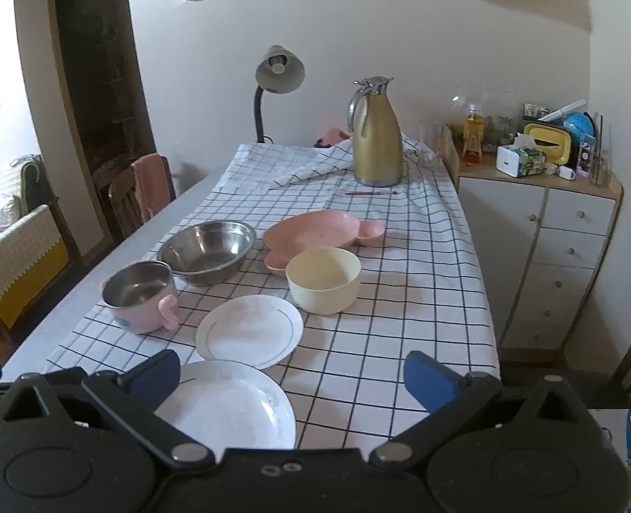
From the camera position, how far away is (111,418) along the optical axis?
0.200 feet

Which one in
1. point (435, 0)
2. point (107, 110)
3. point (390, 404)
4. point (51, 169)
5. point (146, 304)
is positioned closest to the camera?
point (390, 404)

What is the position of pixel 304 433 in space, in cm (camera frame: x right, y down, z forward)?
(-1.0, 20.2, 35.9)

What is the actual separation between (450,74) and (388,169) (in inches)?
21.44

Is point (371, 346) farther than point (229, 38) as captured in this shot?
No

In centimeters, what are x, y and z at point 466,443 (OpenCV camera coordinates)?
(3.0, 3.6, 5.5)

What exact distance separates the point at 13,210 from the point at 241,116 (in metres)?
1.622

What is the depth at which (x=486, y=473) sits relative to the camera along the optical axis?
1.80 inches

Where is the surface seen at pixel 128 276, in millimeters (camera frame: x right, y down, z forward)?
(-328, 32, 547)

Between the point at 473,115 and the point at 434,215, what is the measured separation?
451mm

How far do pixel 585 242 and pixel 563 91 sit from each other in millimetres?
581

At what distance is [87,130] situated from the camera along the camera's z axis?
2.798m

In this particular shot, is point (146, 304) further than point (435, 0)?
No

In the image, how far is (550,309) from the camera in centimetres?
110.0

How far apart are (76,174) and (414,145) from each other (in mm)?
2284

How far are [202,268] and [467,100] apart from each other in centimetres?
105.1

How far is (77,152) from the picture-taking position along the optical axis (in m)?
2.016

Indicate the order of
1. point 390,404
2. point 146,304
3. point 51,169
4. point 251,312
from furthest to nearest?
point 51,169, point 251,312, point 146,304, point 390,404

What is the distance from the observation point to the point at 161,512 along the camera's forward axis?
0.037m

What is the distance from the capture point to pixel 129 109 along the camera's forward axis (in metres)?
2.889

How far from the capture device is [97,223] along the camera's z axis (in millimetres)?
2298

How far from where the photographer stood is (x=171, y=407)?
0.378 m
